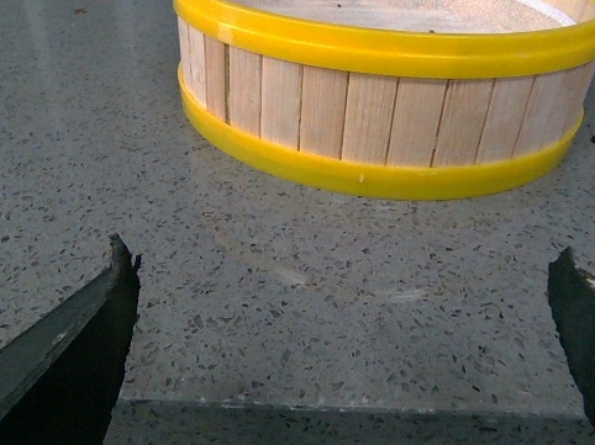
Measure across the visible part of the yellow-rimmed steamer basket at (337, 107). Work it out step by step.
Actual span ≈ 17.9 cm
Edges: (180, 48), (585, 91)
Span in pixels = √((585 - 180)² + (91 - 48)²) = 407 px
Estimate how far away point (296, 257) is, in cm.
16.8
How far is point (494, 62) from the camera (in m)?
0.17
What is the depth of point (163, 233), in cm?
17.5
